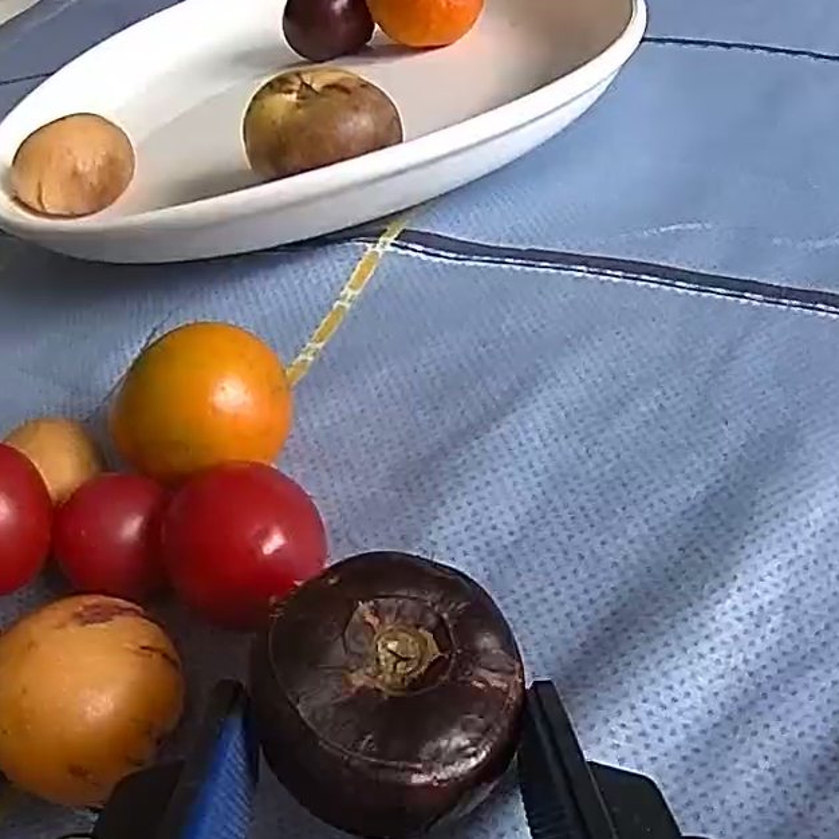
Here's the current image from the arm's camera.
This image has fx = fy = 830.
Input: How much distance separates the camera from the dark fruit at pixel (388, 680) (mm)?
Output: 110 mm
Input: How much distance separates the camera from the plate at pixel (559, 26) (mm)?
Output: 277 mm
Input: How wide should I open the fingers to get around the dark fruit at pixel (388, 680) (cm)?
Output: 3.9 cm
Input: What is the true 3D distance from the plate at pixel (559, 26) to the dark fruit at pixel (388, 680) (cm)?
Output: 27.4 cm
